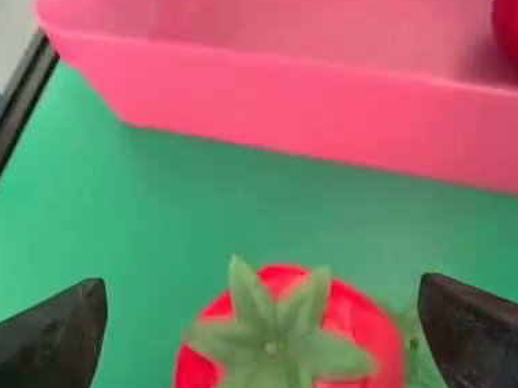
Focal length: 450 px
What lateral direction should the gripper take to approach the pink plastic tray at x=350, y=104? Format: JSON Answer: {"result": "right"}
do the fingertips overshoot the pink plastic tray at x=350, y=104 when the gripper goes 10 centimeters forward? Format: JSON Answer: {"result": true}
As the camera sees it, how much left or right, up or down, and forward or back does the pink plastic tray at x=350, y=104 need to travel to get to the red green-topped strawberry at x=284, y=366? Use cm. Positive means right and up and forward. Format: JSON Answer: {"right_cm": -3, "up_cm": -8, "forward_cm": -4}
